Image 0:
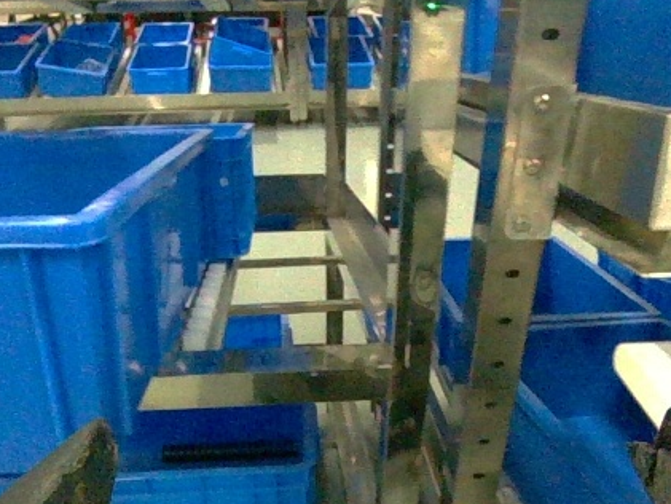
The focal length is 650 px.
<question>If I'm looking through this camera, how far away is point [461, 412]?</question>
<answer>64.9 centimetres</answer>
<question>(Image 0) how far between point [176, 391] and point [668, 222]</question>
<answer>40.6 centimetres</answer>
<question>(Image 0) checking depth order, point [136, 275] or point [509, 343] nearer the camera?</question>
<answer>point [136, 275]</answer>
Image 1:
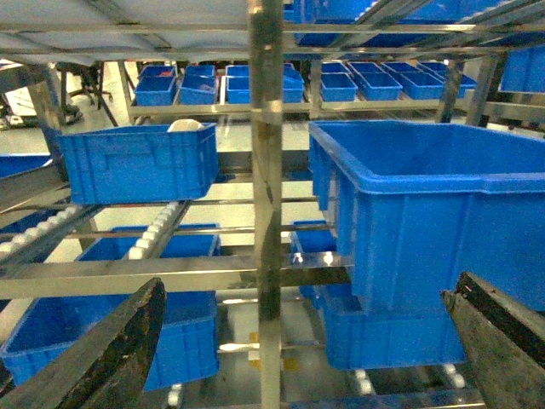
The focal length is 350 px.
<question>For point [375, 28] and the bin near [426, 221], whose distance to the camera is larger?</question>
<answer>point [375, 28]</answer>
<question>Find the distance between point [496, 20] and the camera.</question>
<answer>64.3 centimetres</answer>
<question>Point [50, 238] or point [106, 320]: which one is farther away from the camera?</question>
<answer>point [50, 238]</answer>
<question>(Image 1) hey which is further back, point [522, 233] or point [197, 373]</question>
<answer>point [197, 373]</answer>
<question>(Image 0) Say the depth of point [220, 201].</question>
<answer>84.0 centimetres</answer>
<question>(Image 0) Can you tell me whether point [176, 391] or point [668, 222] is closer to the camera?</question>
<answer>point [668, 222]</answer>
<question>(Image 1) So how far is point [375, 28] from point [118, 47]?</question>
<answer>55.0 centimetres</answer>
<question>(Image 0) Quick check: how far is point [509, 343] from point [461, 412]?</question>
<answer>9.4 centimetres</answer>
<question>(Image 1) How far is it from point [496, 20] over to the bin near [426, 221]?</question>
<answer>53.4 centimetres</answer>
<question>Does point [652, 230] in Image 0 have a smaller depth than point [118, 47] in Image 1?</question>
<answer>yes</answer>
